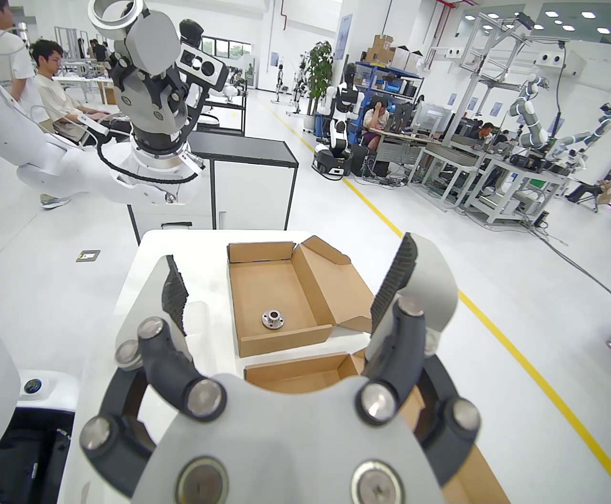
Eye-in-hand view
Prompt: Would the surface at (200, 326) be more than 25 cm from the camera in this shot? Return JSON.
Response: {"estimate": true}

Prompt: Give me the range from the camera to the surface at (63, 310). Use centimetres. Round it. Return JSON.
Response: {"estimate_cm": 130}

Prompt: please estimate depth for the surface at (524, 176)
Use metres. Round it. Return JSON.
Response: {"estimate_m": 2.83}

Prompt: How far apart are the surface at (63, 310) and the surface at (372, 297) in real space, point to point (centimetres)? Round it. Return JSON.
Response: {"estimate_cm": 170}

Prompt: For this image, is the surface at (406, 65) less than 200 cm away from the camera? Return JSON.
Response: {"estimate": false}

